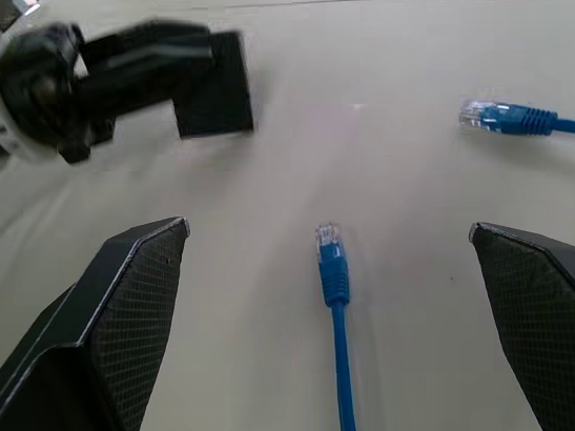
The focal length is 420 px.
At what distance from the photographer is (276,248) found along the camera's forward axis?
0.198 meters

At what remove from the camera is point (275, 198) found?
215mm

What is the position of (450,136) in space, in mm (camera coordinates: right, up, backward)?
(77, 38, -197)

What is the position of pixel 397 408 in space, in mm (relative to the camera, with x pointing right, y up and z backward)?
(38, -66, -140)

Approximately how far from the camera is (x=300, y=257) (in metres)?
0.191

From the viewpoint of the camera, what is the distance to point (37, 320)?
63mm

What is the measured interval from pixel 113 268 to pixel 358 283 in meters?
0.121

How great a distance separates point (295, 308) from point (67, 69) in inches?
6.32

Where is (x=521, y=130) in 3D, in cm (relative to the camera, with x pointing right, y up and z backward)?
(10.2, 3.7, -17.9)

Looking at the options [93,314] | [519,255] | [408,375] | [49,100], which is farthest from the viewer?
[49,100]

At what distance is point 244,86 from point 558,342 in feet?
0.665

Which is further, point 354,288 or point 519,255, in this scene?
point 354,288

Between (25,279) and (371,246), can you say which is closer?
(371,246)

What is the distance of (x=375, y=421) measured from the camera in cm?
14.1

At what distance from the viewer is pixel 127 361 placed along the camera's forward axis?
6.8 centimetres

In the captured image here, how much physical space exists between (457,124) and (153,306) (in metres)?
0.173

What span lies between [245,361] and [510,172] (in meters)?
0.137

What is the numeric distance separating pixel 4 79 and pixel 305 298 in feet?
0.577

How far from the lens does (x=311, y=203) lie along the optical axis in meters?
0.207

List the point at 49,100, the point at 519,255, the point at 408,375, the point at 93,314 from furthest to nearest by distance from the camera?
the point at 49,100, the point at 408,375, the point at 519,255, the point at 93,314

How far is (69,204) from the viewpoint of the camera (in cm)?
27.2

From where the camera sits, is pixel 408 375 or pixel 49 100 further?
pixel 49 100

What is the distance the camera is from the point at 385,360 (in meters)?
0.151
